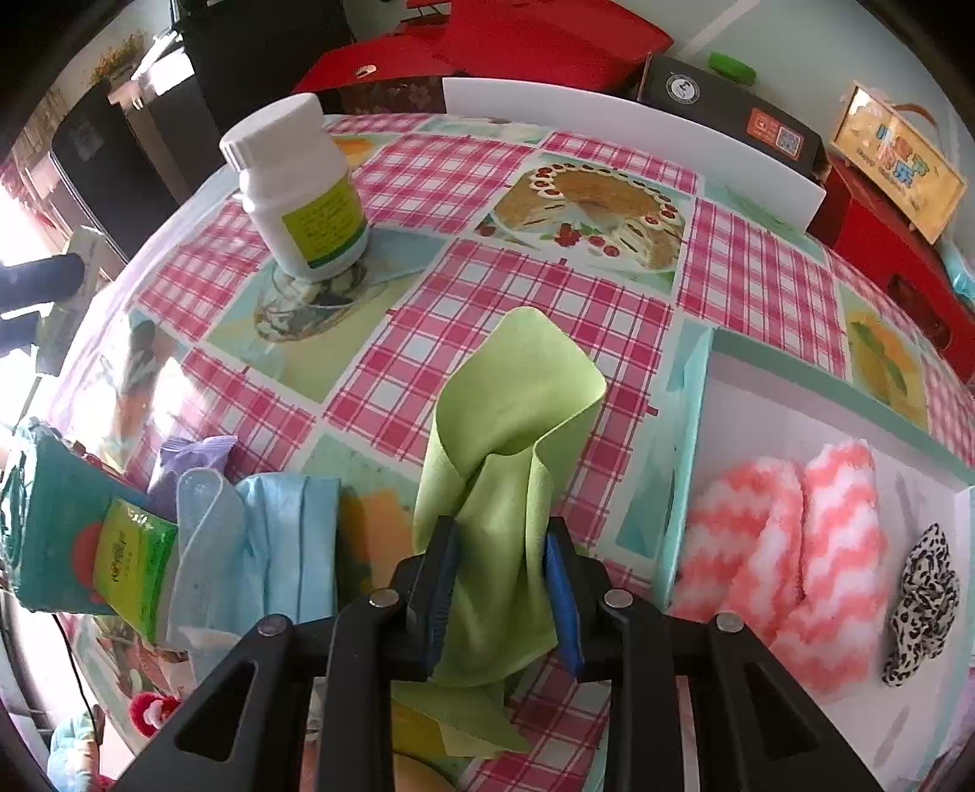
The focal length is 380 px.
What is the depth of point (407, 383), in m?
0.154
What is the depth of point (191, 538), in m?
0.093
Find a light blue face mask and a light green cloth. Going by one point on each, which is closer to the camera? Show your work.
Light blue face mask: at (259, 540), depth ≈ 10.4 cm
Light green cloth: at (516, 413), depth ≈ 12.7 cm
Compare the depths: 10.4 < 12.7
Closer to the camera: light blue face mask
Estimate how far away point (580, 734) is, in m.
0.097
